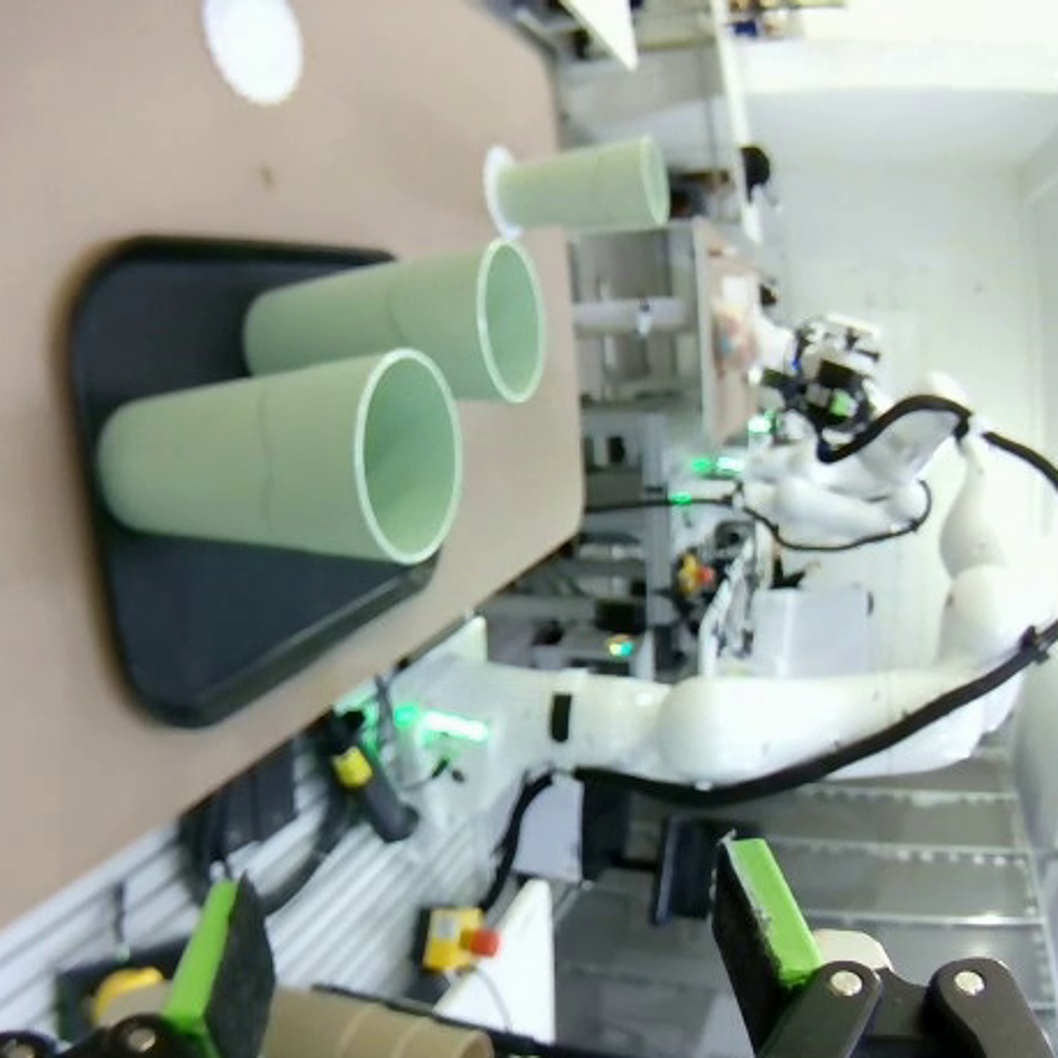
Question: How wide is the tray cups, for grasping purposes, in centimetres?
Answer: 7.3 cm

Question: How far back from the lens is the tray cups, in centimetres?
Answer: 32.0 cm

